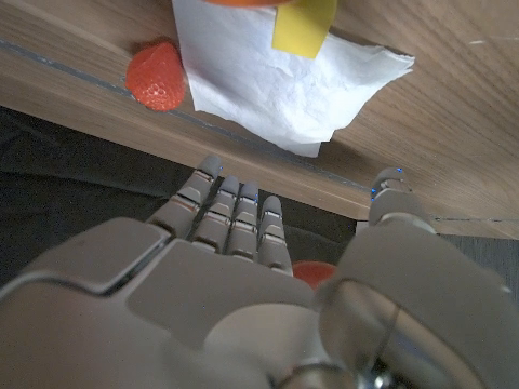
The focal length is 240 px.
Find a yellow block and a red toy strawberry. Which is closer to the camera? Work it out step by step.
Yellow block: pixel (303, 25), depth: about 11.3 cm
Red toy strawberry: pixel (157, 78), depth: about 17.7 cm
Comparison: 11.3 < 17.7
Closer: yellow block
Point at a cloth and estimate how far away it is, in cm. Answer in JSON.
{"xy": [279, 80], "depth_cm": 18.8}
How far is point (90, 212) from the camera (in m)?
0.462
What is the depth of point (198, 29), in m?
0.157
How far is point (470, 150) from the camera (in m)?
0.244
